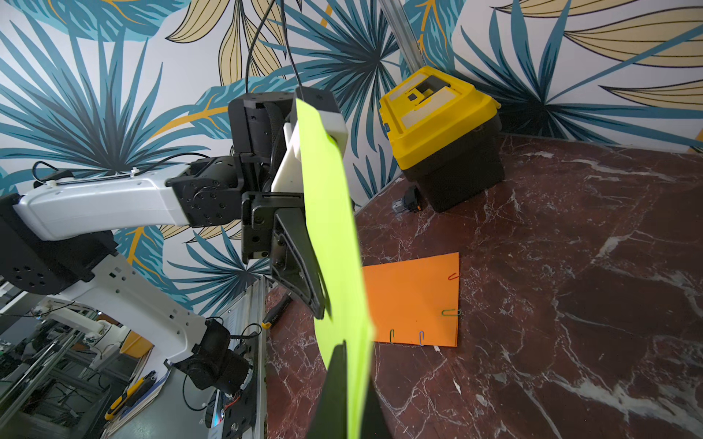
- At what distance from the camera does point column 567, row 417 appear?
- Estimated at 23.2 cm.
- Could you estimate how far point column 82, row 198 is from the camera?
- It's about 27.3 cm away.
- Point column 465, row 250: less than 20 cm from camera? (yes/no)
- no
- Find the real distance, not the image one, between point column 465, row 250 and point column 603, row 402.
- Around 22.2 cm.
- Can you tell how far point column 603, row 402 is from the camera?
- It's 22.6 cm away.
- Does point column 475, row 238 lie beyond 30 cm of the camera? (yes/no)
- yes
